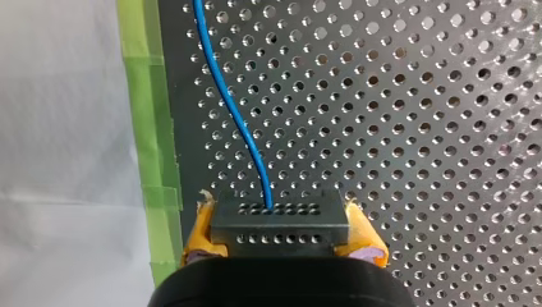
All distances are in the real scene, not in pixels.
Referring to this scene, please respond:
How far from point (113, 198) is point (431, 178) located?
1.048 feet

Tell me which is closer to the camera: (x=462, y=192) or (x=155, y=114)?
(x=462, y=192)

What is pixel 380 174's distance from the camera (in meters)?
0.335

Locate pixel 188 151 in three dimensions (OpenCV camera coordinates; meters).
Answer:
(-0.081, -0.012, 0.370)

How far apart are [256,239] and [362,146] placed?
0.228 metres

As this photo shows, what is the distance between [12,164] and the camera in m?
0.451

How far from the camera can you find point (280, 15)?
30.9 centimetres

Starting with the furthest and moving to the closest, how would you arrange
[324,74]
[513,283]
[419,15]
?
1. [513,283]
2. [324,74]
3. [419,15]

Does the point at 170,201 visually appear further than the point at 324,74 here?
Yes

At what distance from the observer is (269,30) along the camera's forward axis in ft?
1.031

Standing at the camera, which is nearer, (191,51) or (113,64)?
(191,51)

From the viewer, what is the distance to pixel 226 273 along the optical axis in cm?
8.8

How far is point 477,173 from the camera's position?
0.320 meters

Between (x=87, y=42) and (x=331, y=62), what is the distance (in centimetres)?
22.7

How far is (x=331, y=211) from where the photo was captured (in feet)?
0.409

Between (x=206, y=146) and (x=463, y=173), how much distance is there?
0.742 ft

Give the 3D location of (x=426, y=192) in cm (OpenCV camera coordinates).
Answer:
(13.4, 2.5, 33.5)

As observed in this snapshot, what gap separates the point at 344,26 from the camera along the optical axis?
301 millimetres

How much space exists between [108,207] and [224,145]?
6.39 inches

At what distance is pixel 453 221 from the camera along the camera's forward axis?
13.18 inches

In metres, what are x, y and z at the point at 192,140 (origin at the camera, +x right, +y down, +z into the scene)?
(-0.076, -0.023, 0.365)

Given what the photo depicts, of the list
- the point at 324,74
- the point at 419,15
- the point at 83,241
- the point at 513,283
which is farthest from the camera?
the point at 83,241

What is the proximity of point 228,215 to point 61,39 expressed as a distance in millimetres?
333
